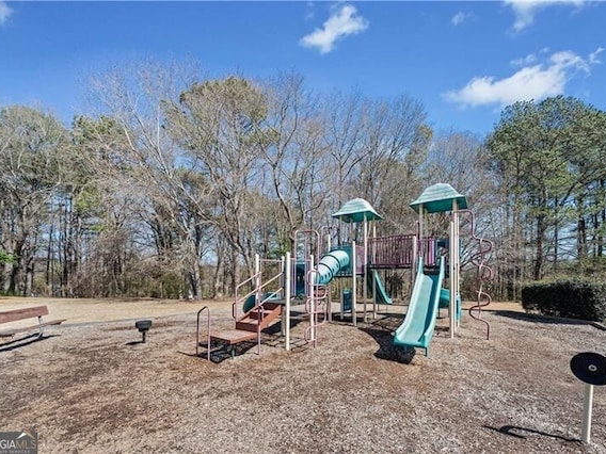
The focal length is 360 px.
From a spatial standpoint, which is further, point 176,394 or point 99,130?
point 99,130

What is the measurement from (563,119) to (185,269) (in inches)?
761

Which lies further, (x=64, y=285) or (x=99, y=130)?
(x=64, y=285)

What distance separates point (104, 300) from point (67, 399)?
14.9 m

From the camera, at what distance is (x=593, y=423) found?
11.8 feet

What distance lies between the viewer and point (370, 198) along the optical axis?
721 inches

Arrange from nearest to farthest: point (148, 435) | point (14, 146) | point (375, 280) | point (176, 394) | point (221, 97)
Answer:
point (148, 435) < point (176, 394) < point (375, 280) < point (221, 97) < point (14, 146)

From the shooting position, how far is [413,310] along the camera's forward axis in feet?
21.2

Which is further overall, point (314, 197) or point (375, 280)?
point (314, 197)

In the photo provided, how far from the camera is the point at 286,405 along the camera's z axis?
13.3ft

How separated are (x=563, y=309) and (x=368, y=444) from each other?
9.14 m

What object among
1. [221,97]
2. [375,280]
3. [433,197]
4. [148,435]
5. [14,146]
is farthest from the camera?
[14,146]

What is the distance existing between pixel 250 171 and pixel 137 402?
42.8 ft

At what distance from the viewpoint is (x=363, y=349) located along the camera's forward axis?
20.3ft

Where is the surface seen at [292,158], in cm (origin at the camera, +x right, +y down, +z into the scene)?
(-46, -316, 1653)

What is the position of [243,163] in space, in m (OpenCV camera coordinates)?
(-2.60, -2.80, 15.94)

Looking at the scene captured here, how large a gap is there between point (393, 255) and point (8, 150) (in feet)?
72.0

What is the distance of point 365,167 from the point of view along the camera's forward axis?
18.2m

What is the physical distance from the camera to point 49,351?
21.5 feet

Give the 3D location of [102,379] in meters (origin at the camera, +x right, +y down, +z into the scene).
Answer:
(-2.69, 2.06, 4.92)

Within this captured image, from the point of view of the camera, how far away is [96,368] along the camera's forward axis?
17.9 feet

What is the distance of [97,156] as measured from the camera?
1558cm

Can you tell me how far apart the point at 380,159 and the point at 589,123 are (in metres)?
9.44
